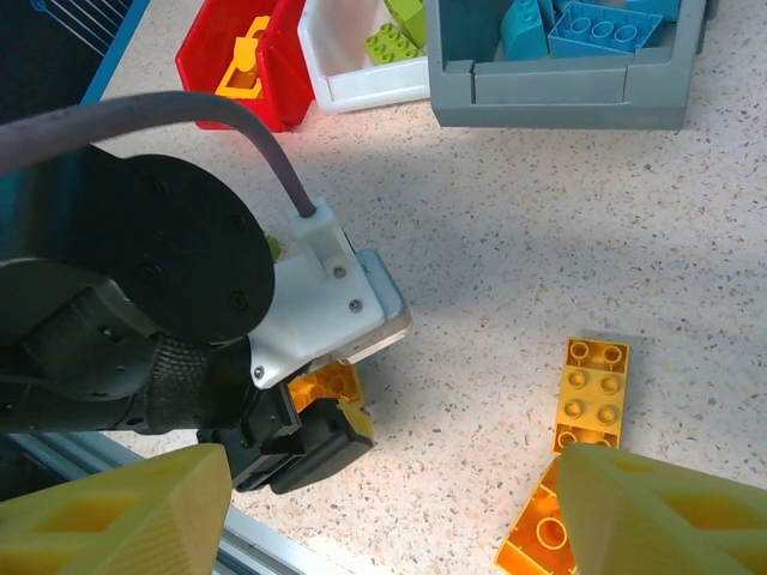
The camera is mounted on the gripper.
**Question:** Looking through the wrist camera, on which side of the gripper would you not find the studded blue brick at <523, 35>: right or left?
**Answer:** left

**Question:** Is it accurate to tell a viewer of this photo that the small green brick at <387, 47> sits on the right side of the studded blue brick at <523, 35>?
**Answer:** no

